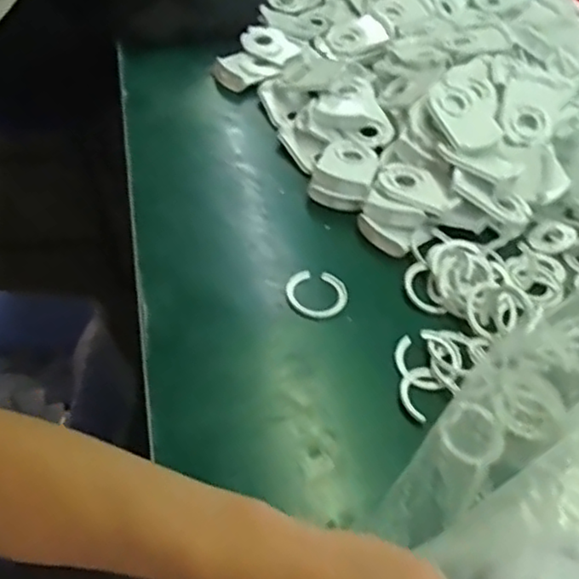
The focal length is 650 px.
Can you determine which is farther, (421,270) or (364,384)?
(421,270)

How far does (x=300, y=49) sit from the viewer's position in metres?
0.83

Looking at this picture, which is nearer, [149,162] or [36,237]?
[149,162]

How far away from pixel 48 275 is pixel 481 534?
153.5 cm

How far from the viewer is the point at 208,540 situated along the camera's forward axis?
1.019ft

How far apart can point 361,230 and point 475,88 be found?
210mm

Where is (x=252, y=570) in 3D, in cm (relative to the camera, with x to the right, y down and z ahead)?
(-1.7, 12.7, 29.6)

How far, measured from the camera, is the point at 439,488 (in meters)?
0.42

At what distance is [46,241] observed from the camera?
5.476 ft

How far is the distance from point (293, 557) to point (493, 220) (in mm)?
443

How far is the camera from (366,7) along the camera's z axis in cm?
92.3

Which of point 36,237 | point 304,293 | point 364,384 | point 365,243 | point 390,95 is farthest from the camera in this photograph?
point 36,237

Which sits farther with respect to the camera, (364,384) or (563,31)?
(563,31)

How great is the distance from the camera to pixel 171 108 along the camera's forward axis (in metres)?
0.74

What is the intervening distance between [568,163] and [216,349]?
0.43 m

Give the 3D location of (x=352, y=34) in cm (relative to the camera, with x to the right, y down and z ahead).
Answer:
(8.2, -33.4, 85.4)

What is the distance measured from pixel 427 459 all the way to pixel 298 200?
0.32 meters

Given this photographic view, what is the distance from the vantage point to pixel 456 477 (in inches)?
17.08

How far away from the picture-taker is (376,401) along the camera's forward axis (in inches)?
19.65

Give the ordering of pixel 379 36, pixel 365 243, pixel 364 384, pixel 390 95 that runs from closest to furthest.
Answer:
pixel 364 384 → pixel 365 243 → pixel 390 95 → pixel 379 36

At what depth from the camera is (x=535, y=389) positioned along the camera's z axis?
50.4 centimetres

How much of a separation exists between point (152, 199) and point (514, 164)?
0.36 meters

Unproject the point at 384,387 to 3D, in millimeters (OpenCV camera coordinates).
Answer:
(74, 77, 507)
